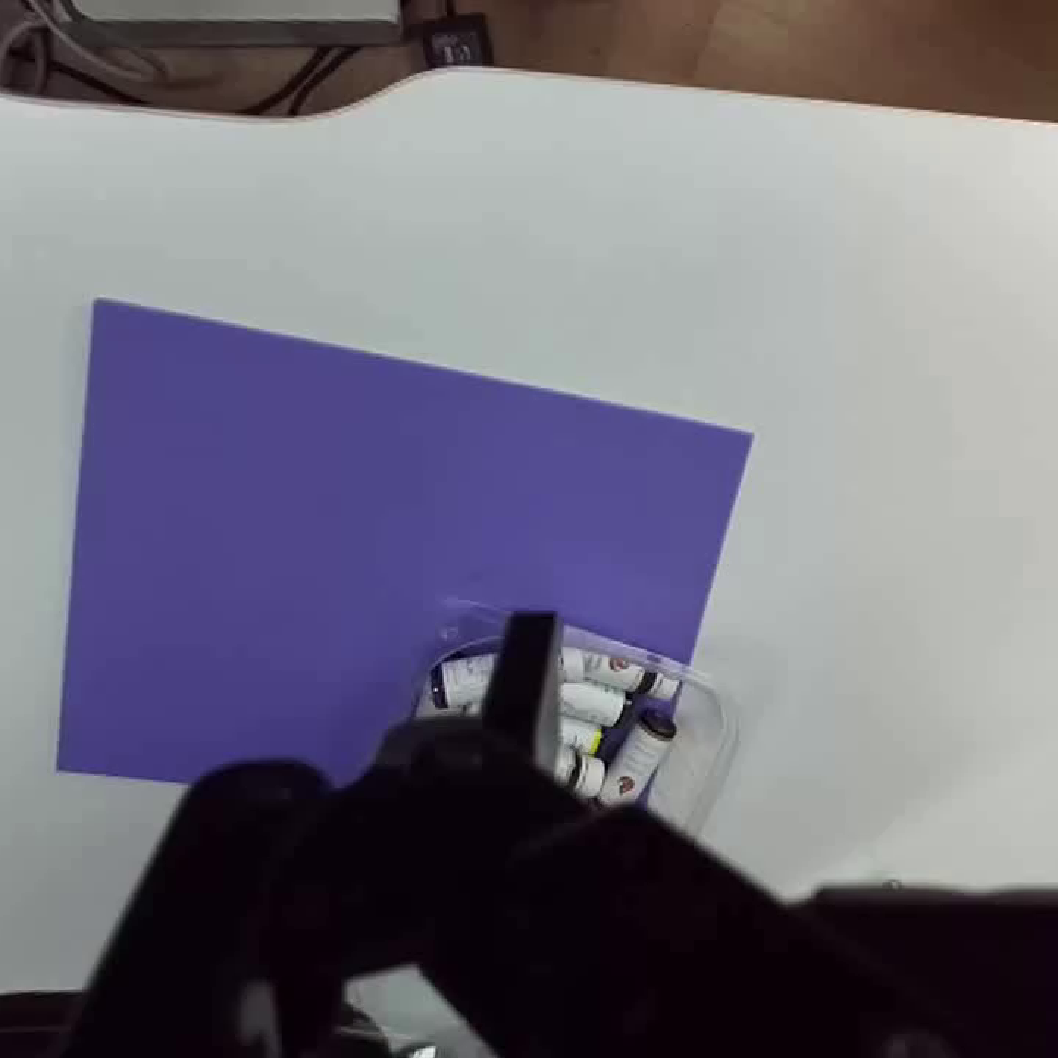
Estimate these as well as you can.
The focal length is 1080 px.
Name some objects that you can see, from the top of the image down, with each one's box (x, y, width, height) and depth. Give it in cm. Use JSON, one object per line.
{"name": "purple sheet", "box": [59, 301, 692, 481], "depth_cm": 54.8}
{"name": "clear plastic container", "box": [407, 600, 329, 235], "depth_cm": 65.8}
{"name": "small white bottle", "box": [586, 654, 94, 47], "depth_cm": 59.1}
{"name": "small white bottle", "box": [598, 710, 79, 95], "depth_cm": 61.0}

